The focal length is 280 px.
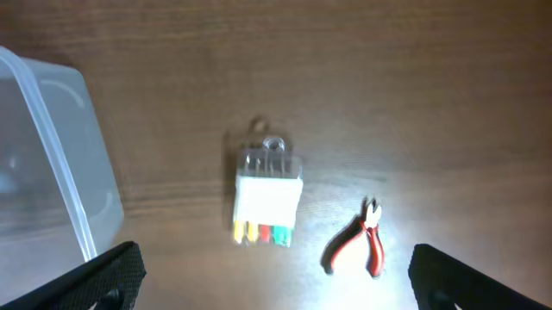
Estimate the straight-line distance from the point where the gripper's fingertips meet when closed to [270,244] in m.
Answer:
0.258

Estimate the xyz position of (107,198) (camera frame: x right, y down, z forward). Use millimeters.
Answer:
(-177, 47, 296)

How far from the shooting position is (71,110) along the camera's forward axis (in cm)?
26.8

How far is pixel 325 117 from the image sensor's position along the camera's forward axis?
12.18 inches

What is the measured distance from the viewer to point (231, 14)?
0.268m

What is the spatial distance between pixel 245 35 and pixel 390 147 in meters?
0.207

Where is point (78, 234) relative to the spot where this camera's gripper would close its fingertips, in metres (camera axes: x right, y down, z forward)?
(-0.141, 0.024, 0.106)

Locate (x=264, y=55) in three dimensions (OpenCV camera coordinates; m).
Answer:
(-0.009, -0.100, 0.282)

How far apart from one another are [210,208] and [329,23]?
23.6cm

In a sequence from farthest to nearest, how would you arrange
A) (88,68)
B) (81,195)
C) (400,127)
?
(400,127) → (81,195) → (88,68)

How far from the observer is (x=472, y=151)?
352mm

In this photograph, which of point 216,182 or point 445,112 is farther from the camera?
point 445,112

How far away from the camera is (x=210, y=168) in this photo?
0.304 meters

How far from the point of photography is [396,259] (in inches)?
14.89

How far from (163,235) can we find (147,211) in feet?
0.112

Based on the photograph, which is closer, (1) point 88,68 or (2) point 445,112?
(1) point 88,68

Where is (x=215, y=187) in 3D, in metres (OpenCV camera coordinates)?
(-0.065, 0.037, 0.311)

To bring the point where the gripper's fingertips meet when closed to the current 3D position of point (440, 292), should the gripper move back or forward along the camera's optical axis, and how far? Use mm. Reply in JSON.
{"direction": "back", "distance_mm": 17}

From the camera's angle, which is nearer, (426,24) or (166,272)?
(426,24)

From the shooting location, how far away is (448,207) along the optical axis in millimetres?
369

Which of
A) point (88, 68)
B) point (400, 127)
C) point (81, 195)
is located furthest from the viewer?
point (400, 127)

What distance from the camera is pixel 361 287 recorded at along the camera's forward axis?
0.382m

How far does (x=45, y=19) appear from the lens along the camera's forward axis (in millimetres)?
246

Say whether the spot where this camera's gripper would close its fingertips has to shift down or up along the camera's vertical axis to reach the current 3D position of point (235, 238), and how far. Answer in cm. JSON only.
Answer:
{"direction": "down", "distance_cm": 6.0}

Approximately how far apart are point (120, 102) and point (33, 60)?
0.079 meters

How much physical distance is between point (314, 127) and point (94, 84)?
22.4 centimetres

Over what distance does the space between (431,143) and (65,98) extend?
40.0 cm
